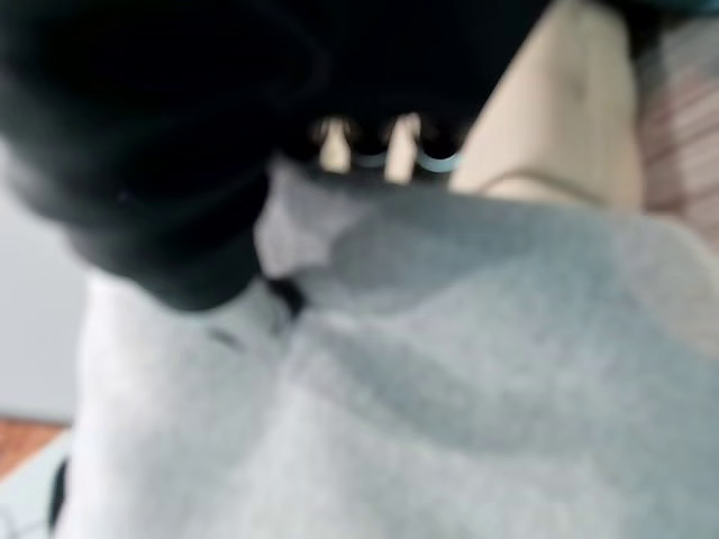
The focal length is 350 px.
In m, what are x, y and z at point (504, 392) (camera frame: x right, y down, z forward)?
(0.045, 0.029, 0.099)

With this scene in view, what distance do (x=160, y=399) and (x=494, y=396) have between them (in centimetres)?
9.5

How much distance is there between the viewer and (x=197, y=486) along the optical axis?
104mm

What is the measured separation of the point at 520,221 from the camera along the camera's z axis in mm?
104

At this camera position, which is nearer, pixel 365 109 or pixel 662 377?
pixel 365 109

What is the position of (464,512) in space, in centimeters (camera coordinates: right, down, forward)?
(3.3, 6.1, 9.5)

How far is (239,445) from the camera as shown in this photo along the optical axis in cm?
10.2

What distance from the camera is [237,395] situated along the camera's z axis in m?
0.102

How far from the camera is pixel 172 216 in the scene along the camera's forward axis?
0.060 metres

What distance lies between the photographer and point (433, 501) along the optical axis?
0.098 meters

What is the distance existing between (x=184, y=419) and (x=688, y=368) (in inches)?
5.50

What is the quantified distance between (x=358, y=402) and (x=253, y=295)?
42 millimetres

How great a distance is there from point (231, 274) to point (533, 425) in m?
0.089

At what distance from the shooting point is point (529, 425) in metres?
0.098

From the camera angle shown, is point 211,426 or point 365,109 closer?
point 365,109

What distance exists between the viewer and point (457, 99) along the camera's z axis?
7.5cm

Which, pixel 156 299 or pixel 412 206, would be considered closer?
pixel 156 299

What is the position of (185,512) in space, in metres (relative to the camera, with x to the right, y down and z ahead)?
(-0.047, 0.068, 0.106)

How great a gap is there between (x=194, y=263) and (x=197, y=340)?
0.154 ft

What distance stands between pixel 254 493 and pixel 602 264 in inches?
4.86

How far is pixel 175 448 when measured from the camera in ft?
0.331
